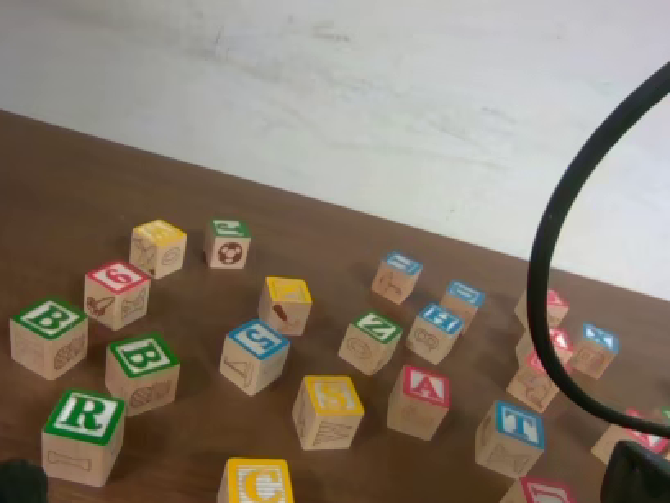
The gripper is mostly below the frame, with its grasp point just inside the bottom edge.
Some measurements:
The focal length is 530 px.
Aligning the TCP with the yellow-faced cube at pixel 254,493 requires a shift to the left.
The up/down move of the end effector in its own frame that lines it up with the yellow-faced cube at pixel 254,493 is 11 centimetres down.
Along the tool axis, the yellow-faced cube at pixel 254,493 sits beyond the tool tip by 11 centimetres.
